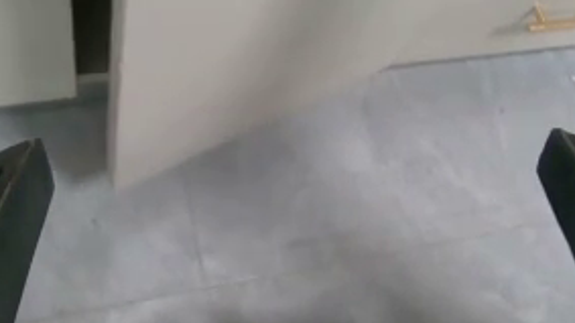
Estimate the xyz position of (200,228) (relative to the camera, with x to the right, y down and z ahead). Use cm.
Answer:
(-10.7, 8.1, 79.1)

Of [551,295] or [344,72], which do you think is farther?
[551,295]

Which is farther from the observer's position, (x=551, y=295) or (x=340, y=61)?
(x=551, y=295)

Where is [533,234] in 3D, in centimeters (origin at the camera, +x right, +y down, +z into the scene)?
(33.9, 10.2, 93.5)

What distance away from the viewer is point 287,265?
81.0cm

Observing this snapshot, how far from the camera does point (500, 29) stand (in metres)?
0.804

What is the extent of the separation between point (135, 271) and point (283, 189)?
0.211 metres

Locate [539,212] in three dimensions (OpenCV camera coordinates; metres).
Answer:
(0.354, 0.072, 0.955)

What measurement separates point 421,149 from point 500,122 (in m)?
0.141

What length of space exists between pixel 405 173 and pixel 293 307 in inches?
9.54

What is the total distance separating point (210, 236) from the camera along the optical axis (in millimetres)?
791

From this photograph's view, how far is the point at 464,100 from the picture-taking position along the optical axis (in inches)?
37.95

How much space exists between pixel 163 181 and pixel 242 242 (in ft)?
0.398

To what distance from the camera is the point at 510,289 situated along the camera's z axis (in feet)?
2.938

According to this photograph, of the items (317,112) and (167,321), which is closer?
(167,321)

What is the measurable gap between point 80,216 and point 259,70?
27.4 centimetres

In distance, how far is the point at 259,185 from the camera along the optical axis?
0.830 m

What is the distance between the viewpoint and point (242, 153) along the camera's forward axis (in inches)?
32.97

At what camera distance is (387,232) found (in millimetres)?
866

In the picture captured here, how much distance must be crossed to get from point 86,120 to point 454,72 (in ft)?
1.713

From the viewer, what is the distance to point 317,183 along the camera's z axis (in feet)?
2.807
